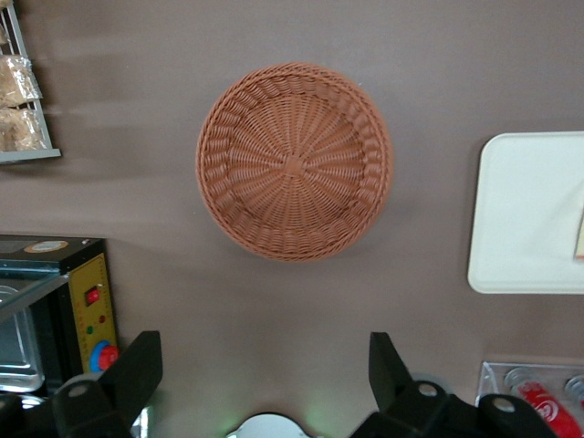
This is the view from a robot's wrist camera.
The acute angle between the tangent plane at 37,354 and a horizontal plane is 17 degrees.
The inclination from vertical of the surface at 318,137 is 89 degrees.
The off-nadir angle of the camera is 15 degrees.
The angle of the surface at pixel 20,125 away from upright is 77 degrees.
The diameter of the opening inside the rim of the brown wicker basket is 10.7 inches.
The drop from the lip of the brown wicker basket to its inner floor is 1.9 inches.
